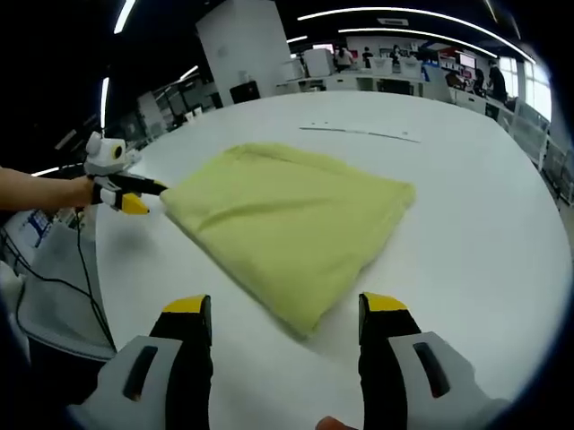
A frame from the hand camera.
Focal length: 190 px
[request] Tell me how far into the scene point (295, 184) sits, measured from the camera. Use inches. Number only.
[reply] 10.0
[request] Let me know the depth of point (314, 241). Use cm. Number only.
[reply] 17.0
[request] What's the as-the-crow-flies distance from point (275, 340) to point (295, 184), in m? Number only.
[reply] 0.193
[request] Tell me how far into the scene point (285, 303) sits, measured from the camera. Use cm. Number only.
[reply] 13.6
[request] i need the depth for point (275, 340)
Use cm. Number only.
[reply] 12.4
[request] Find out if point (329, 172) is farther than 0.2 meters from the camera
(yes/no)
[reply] yes
